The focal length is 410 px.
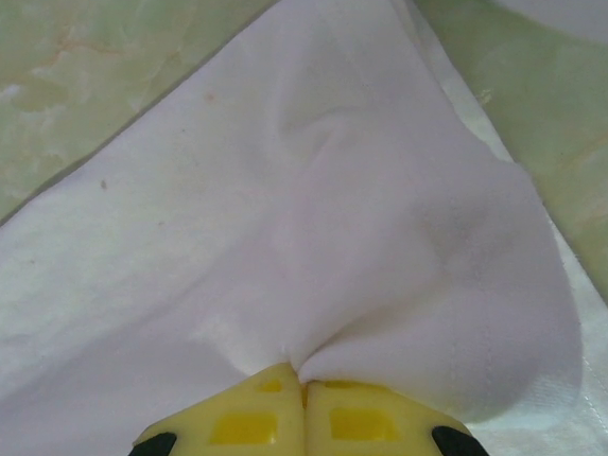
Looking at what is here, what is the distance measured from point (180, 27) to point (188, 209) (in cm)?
7.2

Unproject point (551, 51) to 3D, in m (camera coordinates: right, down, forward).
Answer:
(0.080, -0.057, 0.132)

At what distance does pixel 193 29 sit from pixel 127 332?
128mm

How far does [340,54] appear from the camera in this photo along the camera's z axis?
149 mm

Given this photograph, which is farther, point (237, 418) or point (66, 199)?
point (66, 199)

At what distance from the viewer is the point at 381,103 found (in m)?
0.147

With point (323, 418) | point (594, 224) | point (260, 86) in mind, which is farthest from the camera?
point (260, 86)

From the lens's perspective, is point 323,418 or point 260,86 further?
point 260,86

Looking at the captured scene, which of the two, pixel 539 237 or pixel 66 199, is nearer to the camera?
pixel 539 237

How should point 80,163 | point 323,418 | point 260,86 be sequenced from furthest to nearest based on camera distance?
1. point 80,163
2. point 260,86
3. point 323,418

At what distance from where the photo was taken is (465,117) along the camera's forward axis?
14.0 centimetres

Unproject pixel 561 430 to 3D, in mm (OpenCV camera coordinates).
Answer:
(89, 70, 144)

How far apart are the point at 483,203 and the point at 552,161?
0.084 ft

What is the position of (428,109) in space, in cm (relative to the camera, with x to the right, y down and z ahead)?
(4.3, -4.1, 14.2)

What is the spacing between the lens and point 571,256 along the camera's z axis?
13.7 cm

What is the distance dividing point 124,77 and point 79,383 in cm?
13.5

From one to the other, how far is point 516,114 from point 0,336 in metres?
0.243

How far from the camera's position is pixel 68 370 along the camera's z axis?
7.23 inches

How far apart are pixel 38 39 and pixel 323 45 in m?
0.128

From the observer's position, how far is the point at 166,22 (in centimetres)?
16.2

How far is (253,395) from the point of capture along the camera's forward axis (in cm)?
7.5

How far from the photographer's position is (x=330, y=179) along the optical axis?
15.3 centimetres

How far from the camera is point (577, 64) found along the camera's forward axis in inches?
5.16
